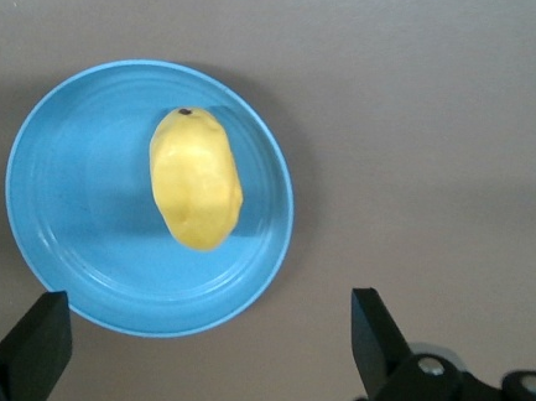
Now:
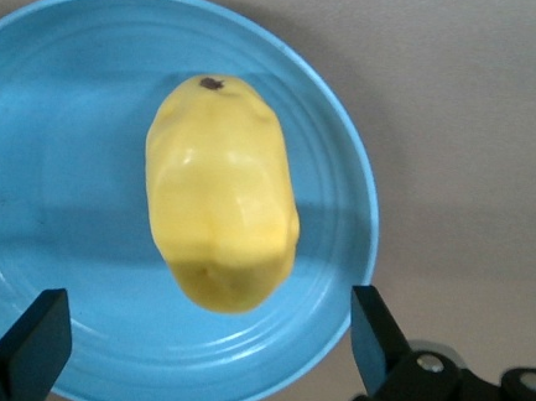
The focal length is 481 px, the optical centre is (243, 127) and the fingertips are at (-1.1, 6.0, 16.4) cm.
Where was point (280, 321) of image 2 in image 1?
[241, 267]
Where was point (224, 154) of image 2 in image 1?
[191, 148]
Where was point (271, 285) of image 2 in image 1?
[225, 227]
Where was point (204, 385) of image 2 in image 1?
[193, 315]
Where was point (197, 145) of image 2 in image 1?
[176, 144]
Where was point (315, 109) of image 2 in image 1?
[250, 126]
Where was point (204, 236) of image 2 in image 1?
[183, 195]
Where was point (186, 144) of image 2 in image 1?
[170, 144]
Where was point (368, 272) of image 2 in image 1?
[289, 225]
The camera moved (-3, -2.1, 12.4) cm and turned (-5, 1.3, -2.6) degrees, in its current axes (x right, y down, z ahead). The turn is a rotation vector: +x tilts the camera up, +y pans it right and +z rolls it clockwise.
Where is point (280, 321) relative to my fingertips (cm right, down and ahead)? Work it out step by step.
Same point in image 1: (241, 267)
Lens distortion: small
Without the rotation = (241, 267) rotated by (5, -1.3, 2.6) degrees = (225, 222)
Disparity in y = 222 - 321 = -99 px
Pixels from centre = 222 - 127 = 95 px
Depth = (focal length × move down - pixels from centre × move ahead) / disparity = (481 × (-2.1) - 95 × 12.4) / (-99) = (-1010.1 - 1178) / (-99) = -2188.1 / (-99) = 22.1 cm
Right of the camera = (x - centre x) × depth / focal length = (280 - 243) × 22.1 / 481 = 1.7 cm
Down from the camera = (y - centre y) × depth / focal length = (321 - 127) × 22.1 / 481 = 8.9 cm
Offset = (right, down, depth) - fingertips = (1.7, 8.9, 22.1) - (-1.1, 6.0, 16.4) = (2.8, 2.9, 5.7) cm
Between the fingers? no
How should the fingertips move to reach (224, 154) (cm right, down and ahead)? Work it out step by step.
Same point in image 1: (191, 148)
Lens distortion: small
Without the rotation = (191, 148) rotated by (5, -1.3, 2.6) degrees = (180, 103)
Disparity in y = 103 - 154 = -51 px
Pixels from centre = 103 - 127 = -24 px
Depth = (focal length × move down - pixels from centre × move ahead) / disparity = (481 × (-2.1) - (-24) × 12.4) / (-51) = (-1010.1 - (-297.6)) / (-51) = -712.5 / (-51) = 14.0 cm
Right of the camera = (x - centre x) × depth / focal length = (224 - 243) × 14.0 / 481 = -0.6 cm
Down from the camera = (y - centre y) × depth / focal length = (154 - 127) × 14.0 / 481 = 0.8 cm
Offset = (right, down, depth) - fingertips = (-0.6, 0.8, 14.0) - (-1.1, 6.0, 16.4) = (0.5, -5.2, -2.4) cm
Between the fingers? no
